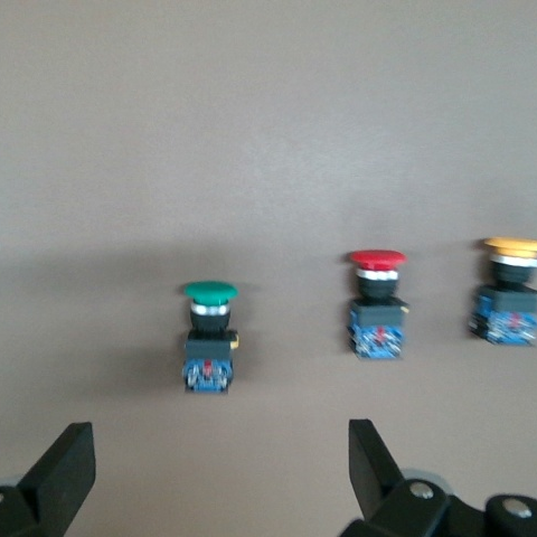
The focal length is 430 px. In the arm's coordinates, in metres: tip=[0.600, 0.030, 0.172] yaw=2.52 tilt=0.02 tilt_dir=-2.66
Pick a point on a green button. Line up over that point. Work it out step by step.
Green button: pixel (210, 351)
Where the gripper would land: (231, 326)
Error right in the image: about -0.015 m
Error up in the image: about -0.013 m
Image right, in the arm's axes = (cos(yaw), sin(yaw)) = (cos(2.52), sin(2.52)) = (-0.813, 0.582)
Image up, in the arm's axes = (-sin(yaw), cos(yaw)) = (-0.582, -0.813)
Move = error right * image right + error up * image up = -0.015 * (-0.813, 0.582) + (-0.013) * (-0.582, -0.813) = (0.020, 0.002) m
Goal = tip + move = (0.600, 0.030) + (0.020, 0.002) = (0.620, 0.032) m
Length of the move = sqrt(0.020^2 + 0.002^2) = 0.02010 m
Lined up to begin with (within 0.02 m)? 0.02010 >= 0.02, so no
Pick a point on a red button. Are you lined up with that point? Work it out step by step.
Red button: pixel (377, 316)
Where the gripper would land: (231, 326)
Error right in the image: about 0.104 m
Error up in the image: about 0.012 m
Image right, in the arm's axes = (cos(yaw), sin(yaw)) = (cos(2.52), sin(2.52)) = (-0.813, 0.582)
Image up, in the arm's axes = (-sin(yaw), cos(yaw)) = (-0.582, -0.813)
Move = error right * image right + error up * image up = 0.104 * (-0.813, 0.582) + 0.012 * (-0.582, -0.813) = (-0.092, 0.051) m
Goal = tip + move = (0.600, 0.030) + (-0.092, 0.051) = (0.508, 0.081) m
Length of the move = sqrt((-0.092)^2 + 0.051^2) = 0.105 m
Lined up (within 0.02 m)? 0.105 >= 0.02, so no
